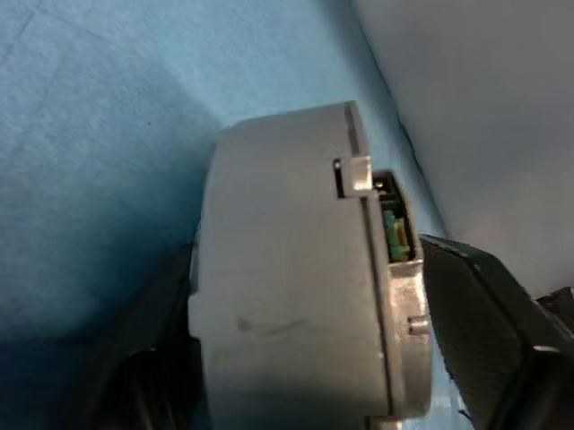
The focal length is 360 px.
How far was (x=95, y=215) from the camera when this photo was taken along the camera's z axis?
84mm

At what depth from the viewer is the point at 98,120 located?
9.1 cm

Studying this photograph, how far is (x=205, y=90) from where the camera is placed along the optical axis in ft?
0.435

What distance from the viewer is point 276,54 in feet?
0.627

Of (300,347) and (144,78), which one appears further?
(144,78)

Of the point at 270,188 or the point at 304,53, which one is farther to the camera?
the point at 304,53

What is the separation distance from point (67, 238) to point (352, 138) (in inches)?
2.61

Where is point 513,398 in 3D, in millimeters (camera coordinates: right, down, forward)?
(40, 32, 61)

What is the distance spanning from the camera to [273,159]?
0.075m

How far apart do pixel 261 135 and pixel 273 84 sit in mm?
111

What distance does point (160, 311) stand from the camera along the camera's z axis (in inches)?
2.59

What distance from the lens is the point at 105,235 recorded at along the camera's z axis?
0.278ft

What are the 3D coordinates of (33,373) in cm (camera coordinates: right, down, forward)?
(-4.9, 3.1, 6.7)

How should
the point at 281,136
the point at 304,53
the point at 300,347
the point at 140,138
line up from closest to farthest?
the point at 300,347, the point at 281,136, the point at 140,138, the point at 304,53

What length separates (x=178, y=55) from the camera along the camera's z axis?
123mm

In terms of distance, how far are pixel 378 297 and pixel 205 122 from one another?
0.094 m

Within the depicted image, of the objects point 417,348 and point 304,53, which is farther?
point 304,53

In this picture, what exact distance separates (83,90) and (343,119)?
0.216 feet

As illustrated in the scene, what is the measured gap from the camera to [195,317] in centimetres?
6.3

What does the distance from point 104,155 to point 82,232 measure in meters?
0.021

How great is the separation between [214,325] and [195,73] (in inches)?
3.96

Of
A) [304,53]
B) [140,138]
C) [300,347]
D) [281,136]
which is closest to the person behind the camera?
[300,347]

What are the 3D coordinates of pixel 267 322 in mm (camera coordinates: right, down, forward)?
(-3, 19, 61)
